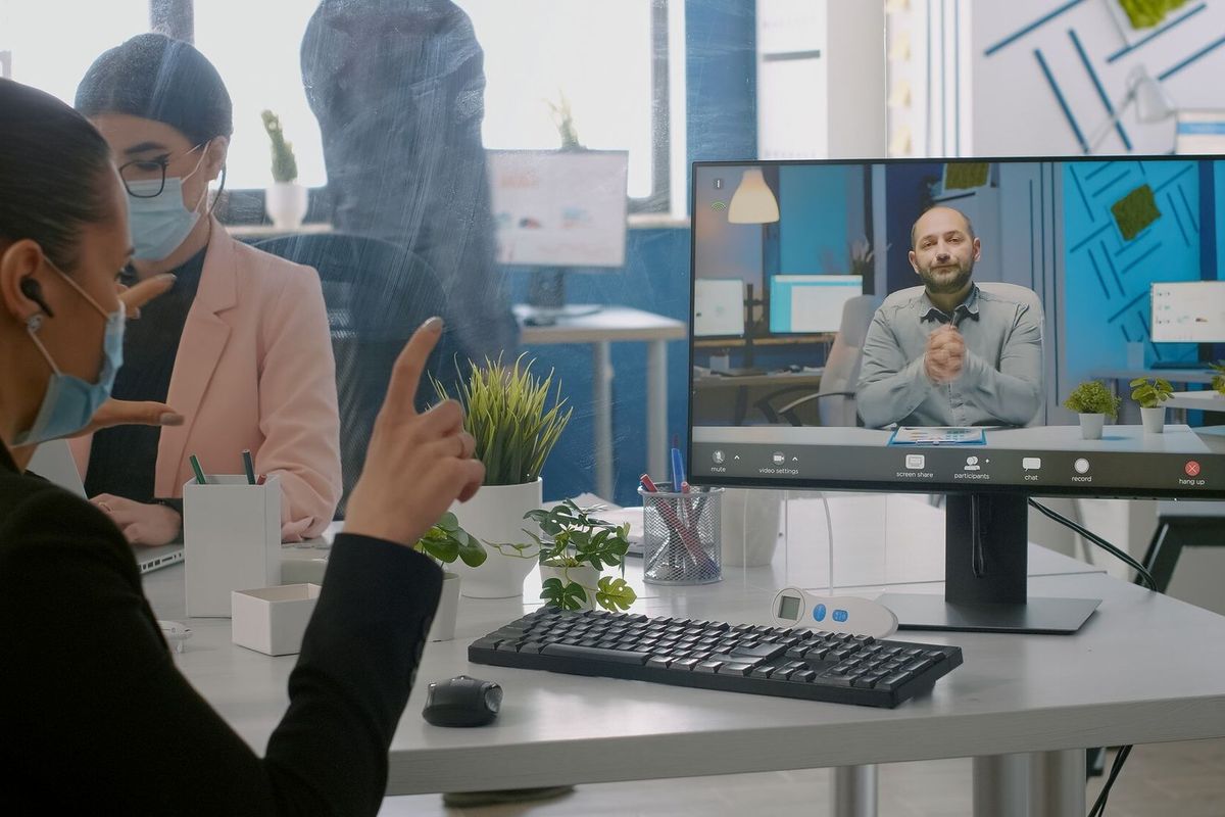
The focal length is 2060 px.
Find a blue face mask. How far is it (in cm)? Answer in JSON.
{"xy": [74, 390], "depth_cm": 176.5}
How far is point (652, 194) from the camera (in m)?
3.628
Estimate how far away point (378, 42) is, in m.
3.460
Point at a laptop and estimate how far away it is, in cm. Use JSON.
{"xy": [71, 481], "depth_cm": 275.4}
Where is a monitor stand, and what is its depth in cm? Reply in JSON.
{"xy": [987, 575], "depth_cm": 239.2}
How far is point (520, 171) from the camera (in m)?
3.548
